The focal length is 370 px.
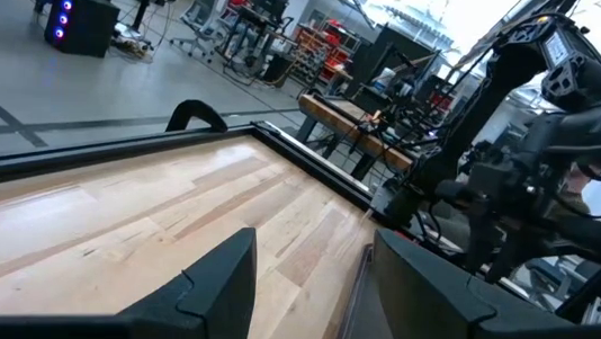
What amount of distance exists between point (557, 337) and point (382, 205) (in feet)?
2.458

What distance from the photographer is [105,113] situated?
100.89 inches

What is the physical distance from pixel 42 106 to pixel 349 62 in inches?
142.02

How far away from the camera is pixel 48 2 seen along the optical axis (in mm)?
3373

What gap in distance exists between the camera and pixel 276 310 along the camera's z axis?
1.192ft

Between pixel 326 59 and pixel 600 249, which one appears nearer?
pixel 600 249

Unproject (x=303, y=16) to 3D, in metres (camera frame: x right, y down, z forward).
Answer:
(0.034, -2.110, 5.122)

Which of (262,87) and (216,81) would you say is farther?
(262,87)

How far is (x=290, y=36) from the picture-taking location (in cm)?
516.3

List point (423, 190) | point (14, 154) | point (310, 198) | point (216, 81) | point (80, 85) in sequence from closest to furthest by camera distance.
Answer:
point (14, 154) < point (310, 198) < point (423, 190) < point (80, 85) < point (216, 81)

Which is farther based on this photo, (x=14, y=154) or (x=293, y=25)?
(x=293, y=25)

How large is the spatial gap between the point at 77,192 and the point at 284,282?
0.238 m

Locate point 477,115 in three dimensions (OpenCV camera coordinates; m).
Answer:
(0.318, -0.097, 0.669)

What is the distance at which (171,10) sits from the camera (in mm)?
5225

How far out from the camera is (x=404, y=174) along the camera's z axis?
76.5cm

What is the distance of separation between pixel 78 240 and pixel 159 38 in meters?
5.309

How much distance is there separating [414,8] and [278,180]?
491.8 cm

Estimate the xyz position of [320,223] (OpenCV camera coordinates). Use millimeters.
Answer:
(32, 89, 600)

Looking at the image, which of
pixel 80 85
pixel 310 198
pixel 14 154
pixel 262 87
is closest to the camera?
pixel 14 154

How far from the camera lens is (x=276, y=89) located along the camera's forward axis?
18.123 ft

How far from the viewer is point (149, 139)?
1.674ft

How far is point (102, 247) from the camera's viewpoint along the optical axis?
314 millimetres

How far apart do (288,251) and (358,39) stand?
4.779 metres
